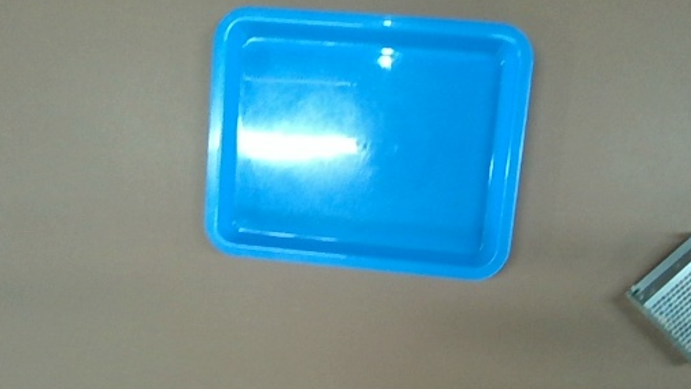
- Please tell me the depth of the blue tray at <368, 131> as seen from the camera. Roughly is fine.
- The blue tray at <368, 131> sits about 58 cm away.
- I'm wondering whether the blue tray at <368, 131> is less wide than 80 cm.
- Yes.
